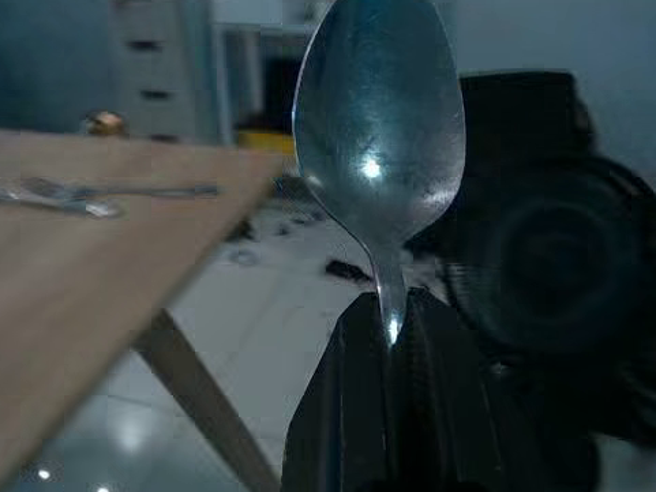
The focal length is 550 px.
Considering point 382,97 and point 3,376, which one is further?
point 3,376

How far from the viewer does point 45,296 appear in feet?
1.137

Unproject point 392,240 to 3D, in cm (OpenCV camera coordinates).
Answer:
(1.3, -0.1, 11.5)

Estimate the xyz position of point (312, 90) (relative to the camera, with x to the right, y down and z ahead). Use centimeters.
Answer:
(-0.3, -3.4, 12.3)

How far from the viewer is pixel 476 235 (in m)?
0.831

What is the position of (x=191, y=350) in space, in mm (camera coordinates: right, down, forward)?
(-138, 106, 565)

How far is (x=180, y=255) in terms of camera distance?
0.374 meters

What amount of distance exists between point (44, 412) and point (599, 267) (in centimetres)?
76.3

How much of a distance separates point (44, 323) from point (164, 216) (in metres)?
0.125

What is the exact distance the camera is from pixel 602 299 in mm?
810

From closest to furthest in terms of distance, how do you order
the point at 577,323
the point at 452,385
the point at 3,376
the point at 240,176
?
the point at 452,385 → the point at 3,376 → the point at 240,176 → the point at 577,323

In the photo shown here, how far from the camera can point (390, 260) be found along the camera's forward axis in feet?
0.347

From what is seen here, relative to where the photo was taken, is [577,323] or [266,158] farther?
[577,323]

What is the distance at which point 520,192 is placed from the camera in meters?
0.816

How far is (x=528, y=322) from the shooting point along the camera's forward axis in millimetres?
819

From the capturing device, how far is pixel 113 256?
0.378 metres

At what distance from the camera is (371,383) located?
77 millimetres

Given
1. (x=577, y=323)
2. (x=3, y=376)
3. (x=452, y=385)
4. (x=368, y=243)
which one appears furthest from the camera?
(x=577, y=323)

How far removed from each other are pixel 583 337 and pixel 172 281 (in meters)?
0.667

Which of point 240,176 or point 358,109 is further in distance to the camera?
point 240,176

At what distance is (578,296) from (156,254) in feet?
2.155

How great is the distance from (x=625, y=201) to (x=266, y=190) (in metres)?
0.587

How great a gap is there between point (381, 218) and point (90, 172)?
1.450ft
